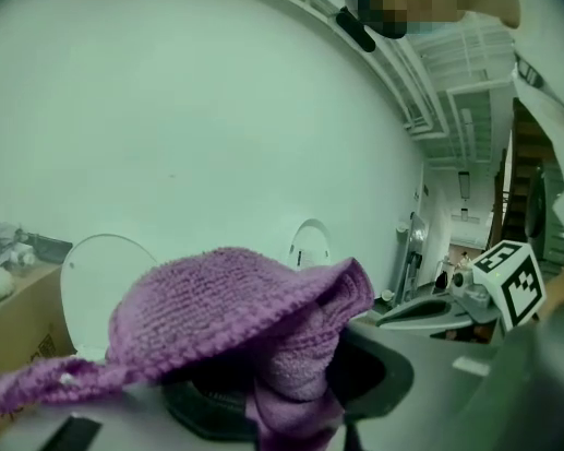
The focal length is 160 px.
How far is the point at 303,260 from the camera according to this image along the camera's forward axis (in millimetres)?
864

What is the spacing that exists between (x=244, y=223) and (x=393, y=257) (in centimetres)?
181.7

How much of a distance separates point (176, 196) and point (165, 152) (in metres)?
0.183

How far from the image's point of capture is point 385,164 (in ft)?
4.665

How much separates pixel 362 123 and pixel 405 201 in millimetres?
1170

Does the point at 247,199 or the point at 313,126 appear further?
the point at 313,126

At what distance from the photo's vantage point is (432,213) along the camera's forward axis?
2670 millimetres

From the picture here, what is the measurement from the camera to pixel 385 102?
138.5 cm

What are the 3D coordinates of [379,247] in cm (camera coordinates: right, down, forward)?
(96.2, 20.5, 148.1)

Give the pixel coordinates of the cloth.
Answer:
(225,310)

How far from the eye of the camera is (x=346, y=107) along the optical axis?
3.492 feet

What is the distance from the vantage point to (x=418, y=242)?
1.671 m

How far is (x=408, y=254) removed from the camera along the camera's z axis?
152.8 centimetres

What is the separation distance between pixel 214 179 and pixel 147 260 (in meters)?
0.425

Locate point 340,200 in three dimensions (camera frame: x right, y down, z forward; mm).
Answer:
(408, -178, 1105)

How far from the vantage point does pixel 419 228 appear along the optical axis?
1.685 metres

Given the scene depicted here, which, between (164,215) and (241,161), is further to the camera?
(241,161)

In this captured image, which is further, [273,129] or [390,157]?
[390,157]
